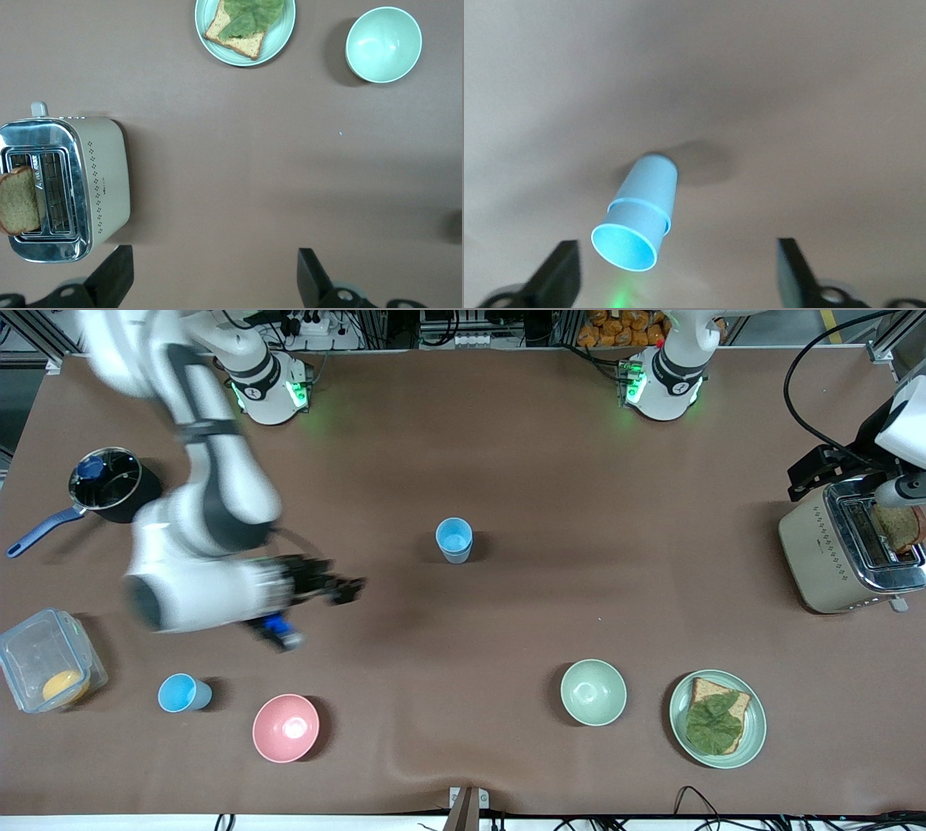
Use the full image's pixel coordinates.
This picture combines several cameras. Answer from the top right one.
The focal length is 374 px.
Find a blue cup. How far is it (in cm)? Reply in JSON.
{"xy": [637, 211], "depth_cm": 39.6}
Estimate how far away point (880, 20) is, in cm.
32.5
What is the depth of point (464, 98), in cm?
48.5
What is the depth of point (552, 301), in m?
0.122
